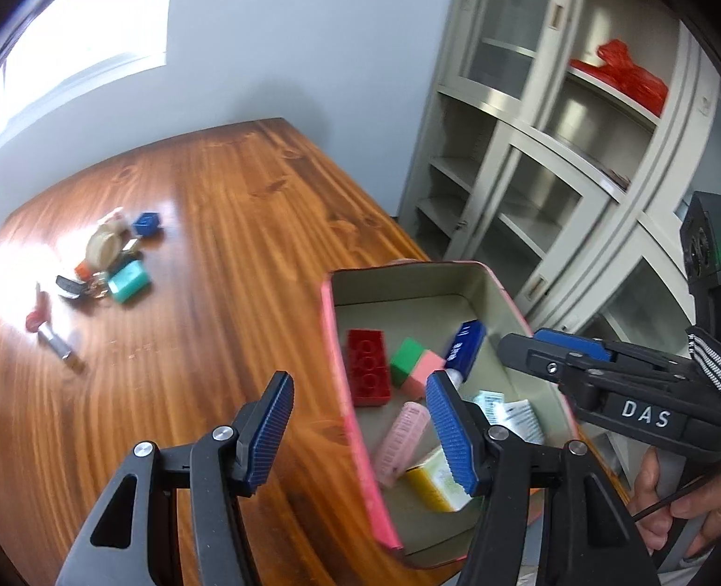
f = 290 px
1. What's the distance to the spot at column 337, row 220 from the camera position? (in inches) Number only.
15.6
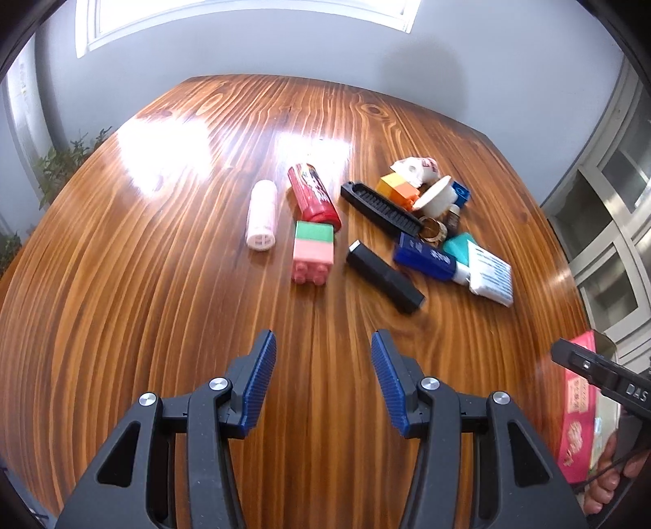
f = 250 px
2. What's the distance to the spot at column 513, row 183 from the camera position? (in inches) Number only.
17.9
